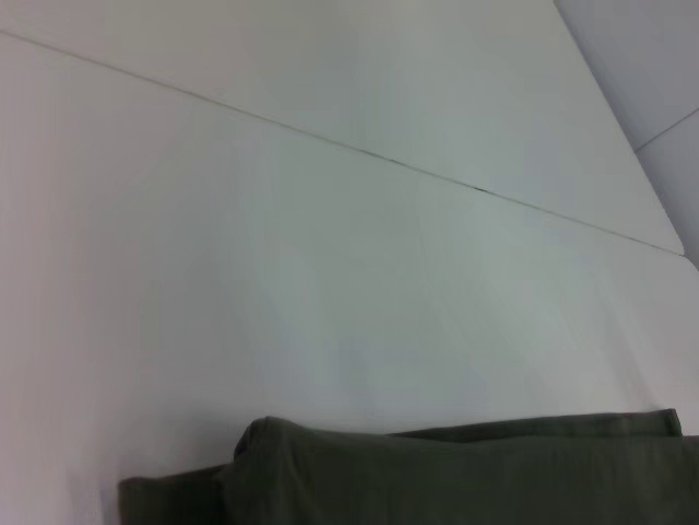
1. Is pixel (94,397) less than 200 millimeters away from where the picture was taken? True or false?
false
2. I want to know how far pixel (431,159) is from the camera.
557 millimeters
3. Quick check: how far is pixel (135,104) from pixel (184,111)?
30 millimeters
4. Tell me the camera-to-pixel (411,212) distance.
492 millimeters
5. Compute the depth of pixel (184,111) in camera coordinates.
387 millimeters
